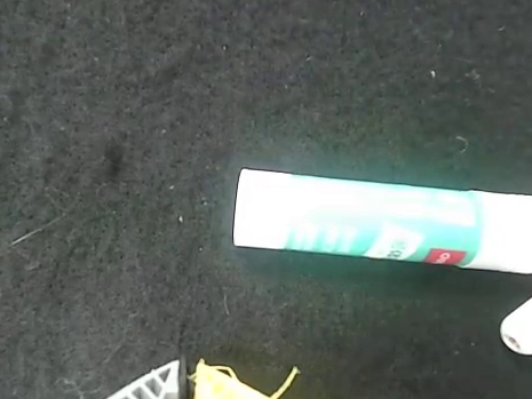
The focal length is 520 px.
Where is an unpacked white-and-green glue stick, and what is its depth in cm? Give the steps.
Pixel: (395, 221)
Endpoints: (398, 260), (405, 186)
Size in pixels = √((405 - 398)² + (260 - 186)²) = 74 px
True size ≈ 1.7 cm
Distance from the camera = focal length · true size / size in pixels = 520 · 1.7 / 74 = 11.9 cm
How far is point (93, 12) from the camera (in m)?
0.14
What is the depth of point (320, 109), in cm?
14.2
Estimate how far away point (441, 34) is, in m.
0.15
